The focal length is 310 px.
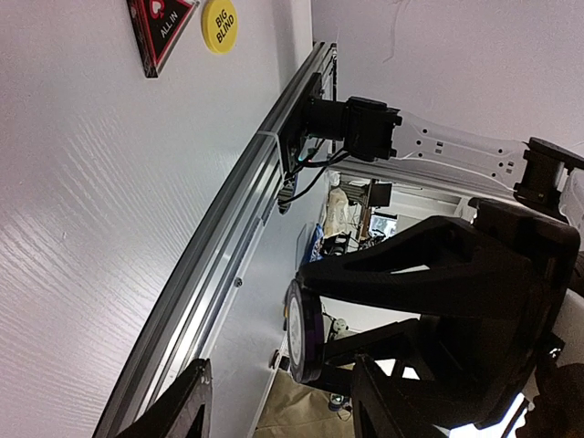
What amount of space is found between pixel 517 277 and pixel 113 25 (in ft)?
0.70

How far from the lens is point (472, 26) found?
1.328 feet

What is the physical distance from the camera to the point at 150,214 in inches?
8.01

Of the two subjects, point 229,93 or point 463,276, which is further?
point 229,93

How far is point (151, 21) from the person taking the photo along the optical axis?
14.8 cm

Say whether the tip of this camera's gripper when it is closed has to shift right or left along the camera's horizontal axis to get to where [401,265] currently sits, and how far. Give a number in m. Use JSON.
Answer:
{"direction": "right", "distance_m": 0.051}

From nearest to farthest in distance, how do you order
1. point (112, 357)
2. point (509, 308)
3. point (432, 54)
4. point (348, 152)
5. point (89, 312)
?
point (509, 308) < point (89, 312) < point (112, 357) < point (348, 152) < point (432, 54)

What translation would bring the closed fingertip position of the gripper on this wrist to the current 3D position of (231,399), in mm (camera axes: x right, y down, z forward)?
(-78, 227, 314)

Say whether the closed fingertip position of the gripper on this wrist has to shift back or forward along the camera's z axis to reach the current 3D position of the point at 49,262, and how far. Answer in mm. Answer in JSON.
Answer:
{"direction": "forward", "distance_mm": 34}

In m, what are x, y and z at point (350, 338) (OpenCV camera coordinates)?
(0.031, 0.057, 0.132)

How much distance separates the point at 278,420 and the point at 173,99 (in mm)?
864

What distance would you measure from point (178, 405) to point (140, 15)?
18.7 centimetres

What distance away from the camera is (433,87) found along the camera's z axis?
52.9 cm

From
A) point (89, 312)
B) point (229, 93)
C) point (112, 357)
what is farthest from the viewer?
point (229, 93)

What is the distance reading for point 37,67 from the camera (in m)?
0.10

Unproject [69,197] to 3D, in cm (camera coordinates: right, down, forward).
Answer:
(-11.0, -0.8, 13.5)

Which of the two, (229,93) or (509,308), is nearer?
(509,308)

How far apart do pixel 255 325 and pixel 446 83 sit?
22.10 inches

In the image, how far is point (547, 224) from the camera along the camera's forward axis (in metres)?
0.09

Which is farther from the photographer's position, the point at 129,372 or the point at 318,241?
the point at 318,241

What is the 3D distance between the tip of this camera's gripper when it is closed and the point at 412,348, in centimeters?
7.2

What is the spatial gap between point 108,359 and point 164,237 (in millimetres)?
102

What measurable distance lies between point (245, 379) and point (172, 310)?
289 mm

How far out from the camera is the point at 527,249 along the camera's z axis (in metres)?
0.10

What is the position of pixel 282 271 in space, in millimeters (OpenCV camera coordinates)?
(-1, 105, 562)

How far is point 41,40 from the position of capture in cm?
9.4

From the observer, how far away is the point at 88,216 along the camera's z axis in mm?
149
